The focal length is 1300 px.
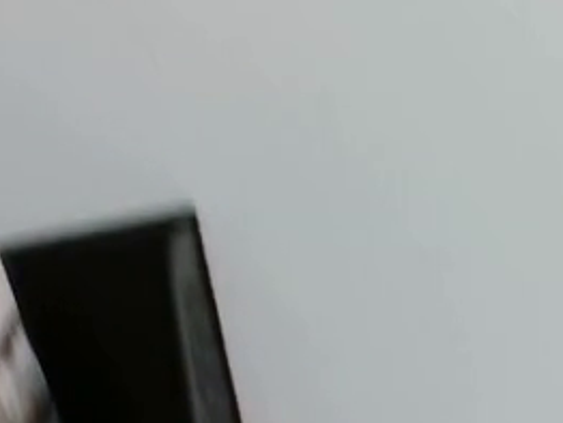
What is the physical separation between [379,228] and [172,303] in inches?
4.02

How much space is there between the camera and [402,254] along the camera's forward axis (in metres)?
0.580

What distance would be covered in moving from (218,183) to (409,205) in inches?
3.37

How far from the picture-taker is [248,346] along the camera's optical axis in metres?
0.594

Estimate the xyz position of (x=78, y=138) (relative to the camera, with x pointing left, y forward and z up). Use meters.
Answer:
(0.089, 0.584, 0.032)

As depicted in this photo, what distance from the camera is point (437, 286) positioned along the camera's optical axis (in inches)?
22.89

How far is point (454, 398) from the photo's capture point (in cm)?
58.8

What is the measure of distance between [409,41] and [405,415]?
0.556 feet

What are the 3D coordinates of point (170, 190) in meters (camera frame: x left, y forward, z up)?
(0.049, 0.585, 0.010)

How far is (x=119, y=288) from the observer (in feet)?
1.919

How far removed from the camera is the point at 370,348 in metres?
0.589

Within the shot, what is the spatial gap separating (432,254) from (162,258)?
12.1cm

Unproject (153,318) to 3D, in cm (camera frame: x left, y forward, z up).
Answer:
(5.7, 58.8, -4.8)

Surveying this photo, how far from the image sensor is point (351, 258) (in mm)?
583

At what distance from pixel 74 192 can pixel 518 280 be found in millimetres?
203

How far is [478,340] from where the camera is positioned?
1.914ft

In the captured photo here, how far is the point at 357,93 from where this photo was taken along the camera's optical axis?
1.869 ft
